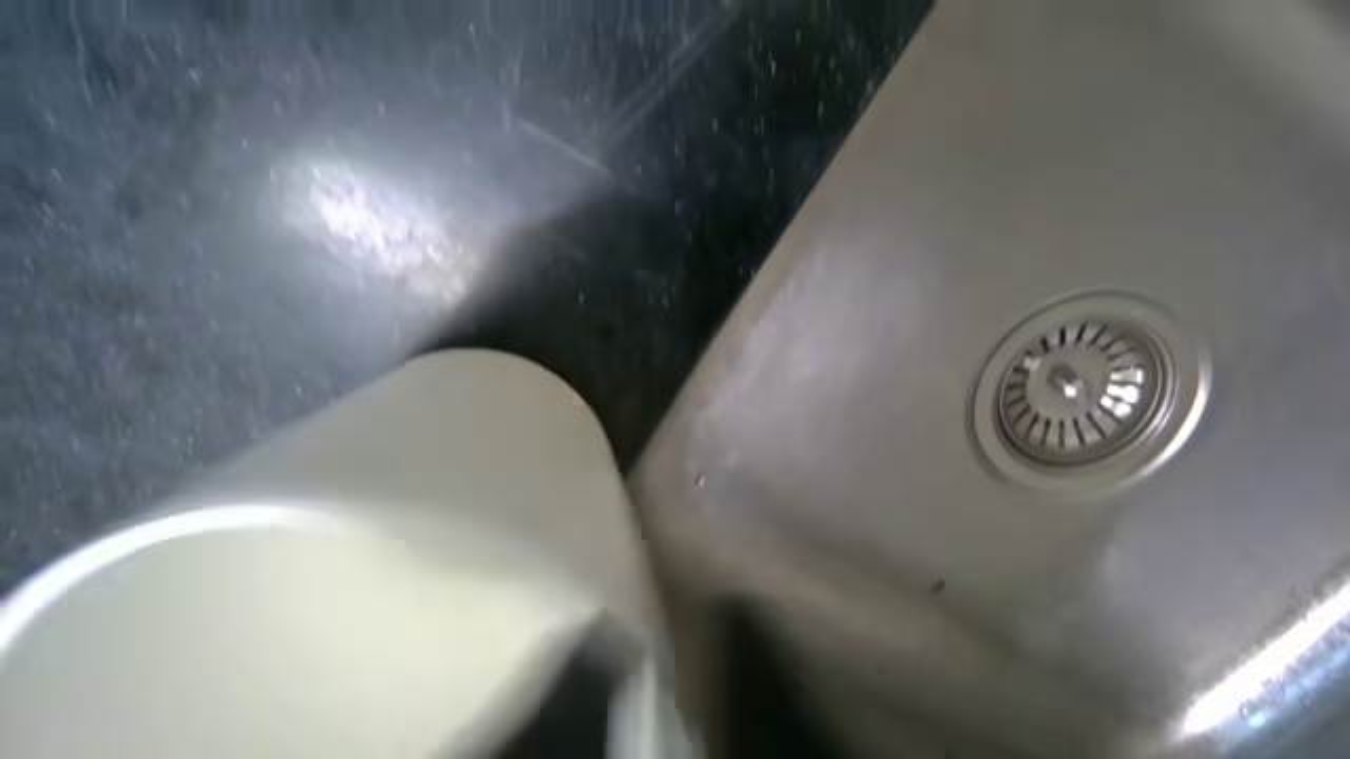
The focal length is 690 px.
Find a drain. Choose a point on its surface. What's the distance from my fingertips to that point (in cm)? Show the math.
Where the fingertips would meet: pixel (674, 631), depth ≈ 9.7 cm
Drain: pixel (1093, 380), depth ≈ 31.3 cm
Ahead = object depth - fingertip depth = 31.3 - 9.7 = 21.6 cm
Right of the fingertips ≈ 19.2 cm
Down from the fingertips ≈ -3.7 cm
Total distance = sqrt(ahead^2 + right^2 + down^2) = sqrt(21.6^2 + 19.2^2 + (-3.7)^2) = 29.1 cm
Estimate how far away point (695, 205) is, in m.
0.132
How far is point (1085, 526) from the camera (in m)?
0.339
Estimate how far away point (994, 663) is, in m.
0.367
